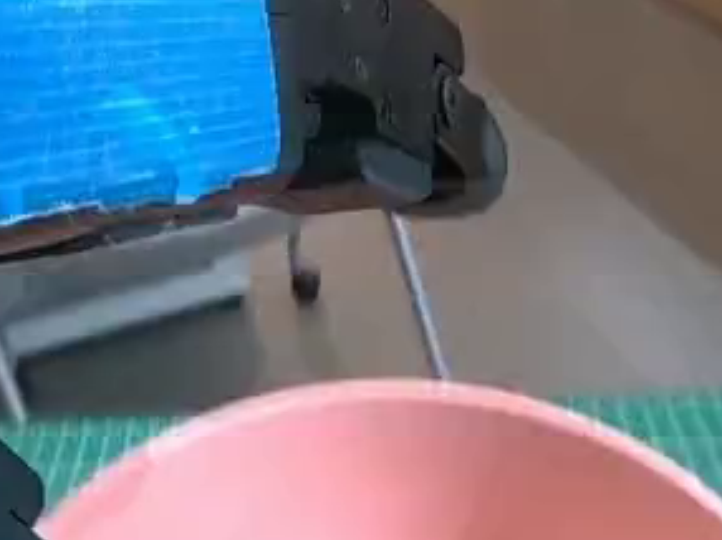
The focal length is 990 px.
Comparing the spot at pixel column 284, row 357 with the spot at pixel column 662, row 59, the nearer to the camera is the spot at pixel column 284, row 357.
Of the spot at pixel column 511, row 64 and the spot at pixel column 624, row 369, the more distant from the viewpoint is the spot at pixel column 511, row 64.
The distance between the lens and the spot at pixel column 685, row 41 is two hundred thirty-two centimetres.
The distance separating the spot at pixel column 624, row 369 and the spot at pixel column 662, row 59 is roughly one hundred six centimetres.
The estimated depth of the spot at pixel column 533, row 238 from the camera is one hundred seventy-one centimetres.
